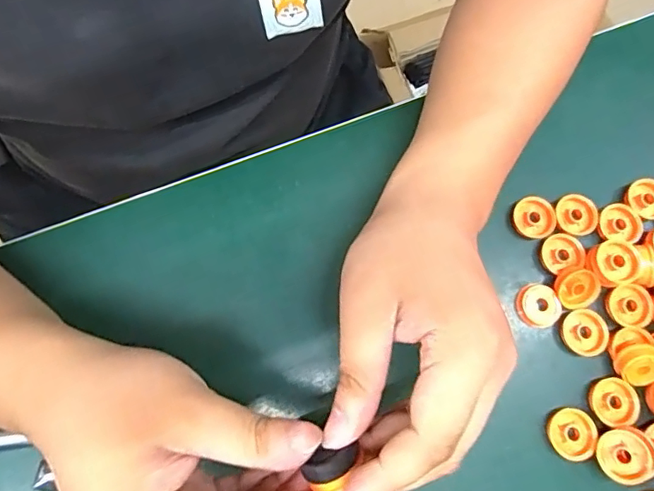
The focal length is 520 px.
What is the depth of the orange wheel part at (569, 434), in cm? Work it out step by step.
Edge pixels: (572, 407), (572, 462)
True size ≈ 3.1 cm
Apparent size = 462 − 407 = 55 px
Depth = focal length × true size / apparent size = 520 × 3.1 / 55 = 29.3 cm
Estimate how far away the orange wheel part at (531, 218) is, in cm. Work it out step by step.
Edge pixels: (510, 218), (556, 218)
True size ≈ 2.9 cm
Apparent size = 556 − 510 = 46 px
Depth = focal length × true size / apparent size = 520 × 2.9 / 46 = 32.8 cm
